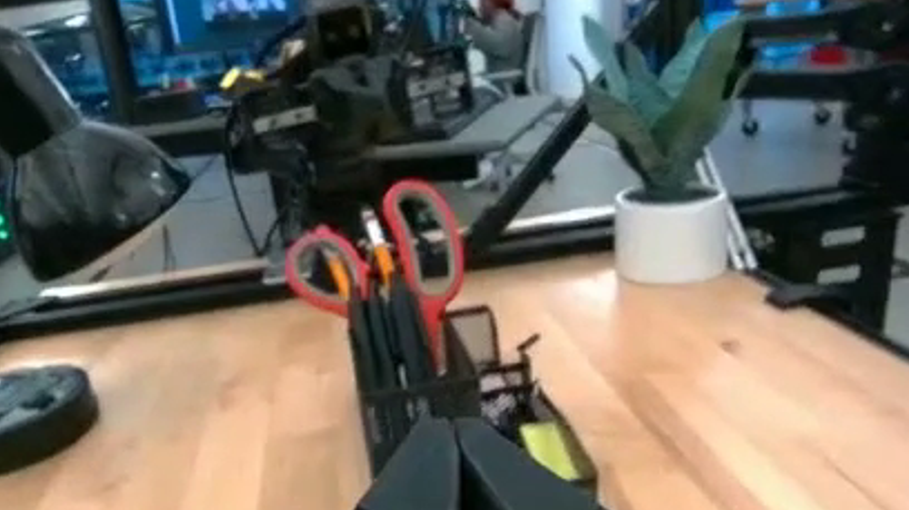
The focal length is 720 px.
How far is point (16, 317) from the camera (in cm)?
78.3
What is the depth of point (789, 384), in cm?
46.5
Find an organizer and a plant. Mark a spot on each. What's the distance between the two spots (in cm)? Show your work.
Organizer: at (515, 401), depth: about 42.7 cm
Plant: at (665, 110), depth: about 61.9 cm
Offset across the image: about 28.2 cm
Depth offset = 61.9 - 42.7 = 19.2 cm
Straight-line distance = sqrt(offset across the image^2 + depth offset^2) = sqrt(28.2^2 + 19.2^2) = 34.1 cm
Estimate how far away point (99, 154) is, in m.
0.487
